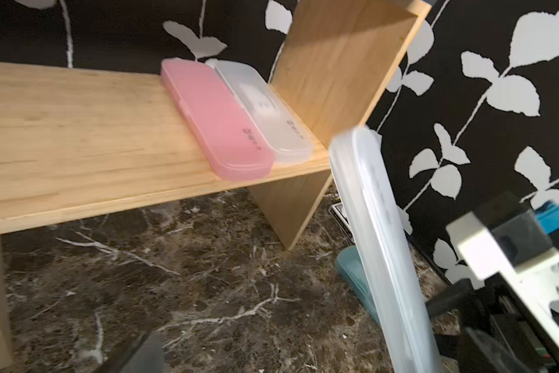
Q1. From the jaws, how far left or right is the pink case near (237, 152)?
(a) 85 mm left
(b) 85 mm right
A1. (a) 85 mm left

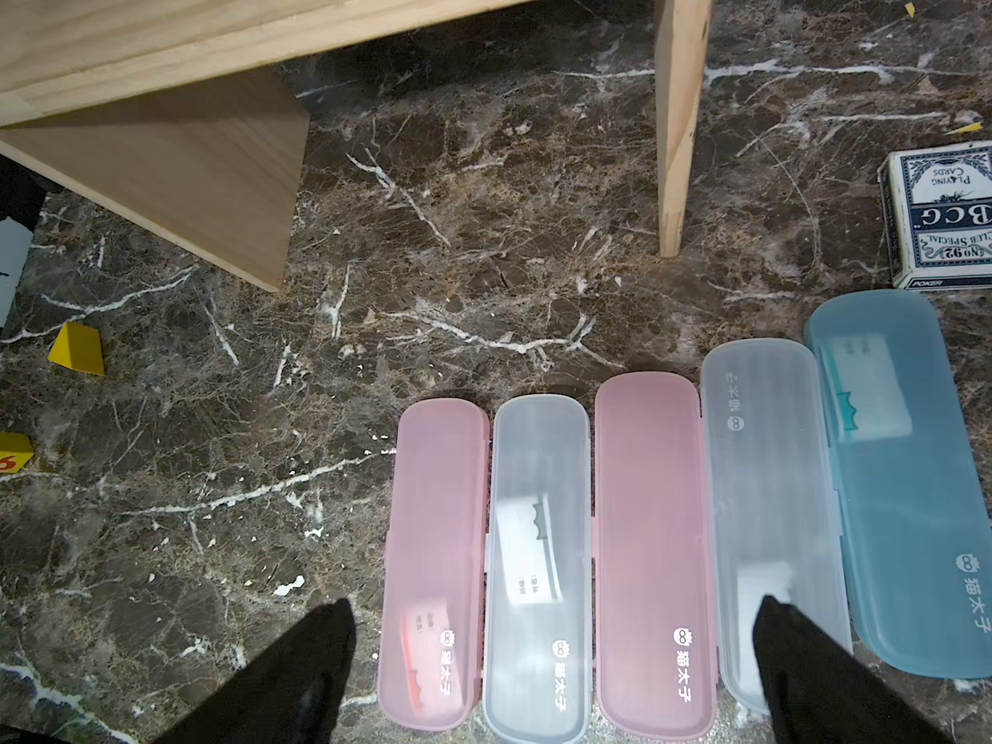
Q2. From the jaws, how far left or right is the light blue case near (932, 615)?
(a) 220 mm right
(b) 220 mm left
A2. (a) 220 mm right

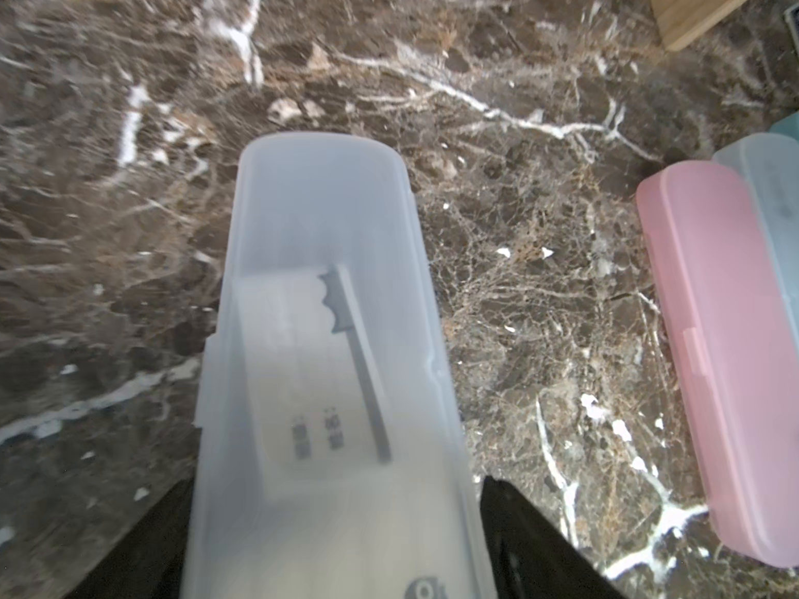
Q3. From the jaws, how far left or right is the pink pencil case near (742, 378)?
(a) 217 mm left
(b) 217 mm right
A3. (b) 217 mm right

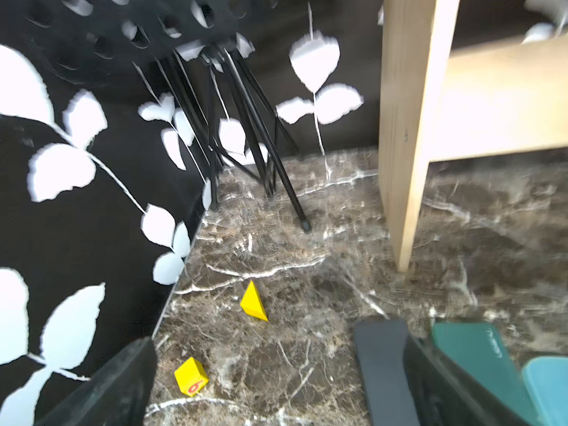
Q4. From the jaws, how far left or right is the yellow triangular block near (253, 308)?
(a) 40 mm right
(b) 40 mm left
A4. (b) 40 mm left

